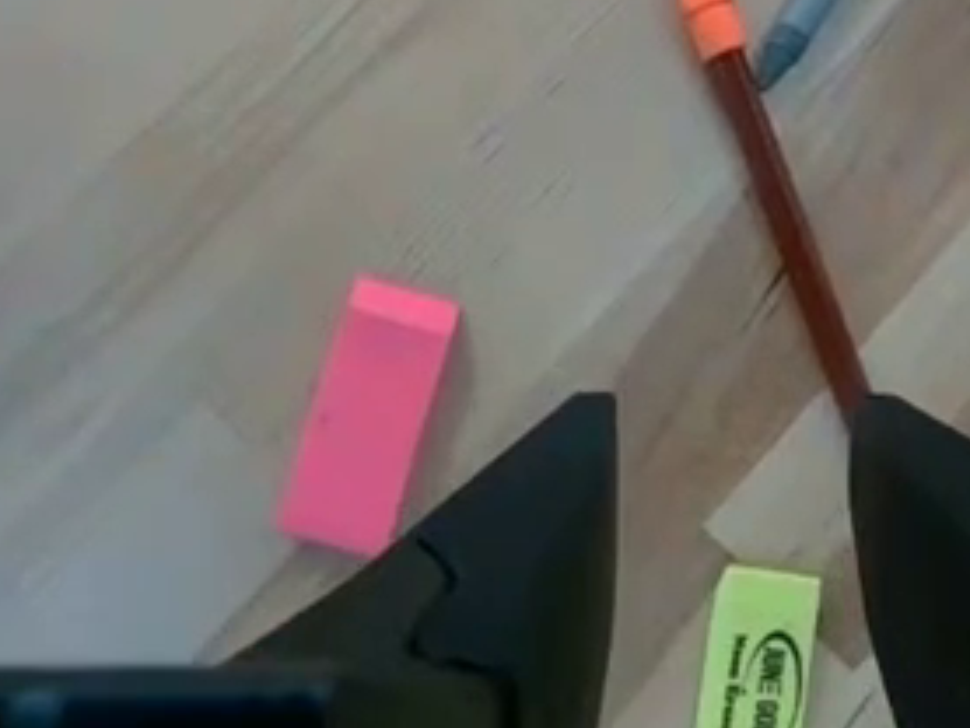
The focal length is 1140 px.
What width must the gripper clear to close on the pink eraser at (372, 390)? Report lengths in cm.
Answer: The width across the pink eraser at (372, 390) works out to 2.1 cm.
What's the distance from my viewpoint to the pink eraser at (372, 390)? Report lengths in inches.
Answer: Measured from the camera, the pink eraser at (372, 390) is 8.5 in away.
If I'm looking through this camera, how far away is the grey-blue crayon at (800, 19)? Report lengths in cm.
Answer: The grey-blue crayon at (800, 19) has a depth from the camera of 23.8 cm.
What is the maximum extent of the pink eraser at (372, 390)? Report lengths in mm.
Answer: The estimate for the length of the pink eraser at (372, 390) is 49 mm.
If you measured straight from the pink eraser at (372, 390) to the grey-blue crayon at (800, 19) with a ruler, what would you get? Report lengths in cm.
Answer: Measured point to point, the pink eraser at (372, 390) and the grey-blue crayon at (800, 19) are 11.5 cm apart.
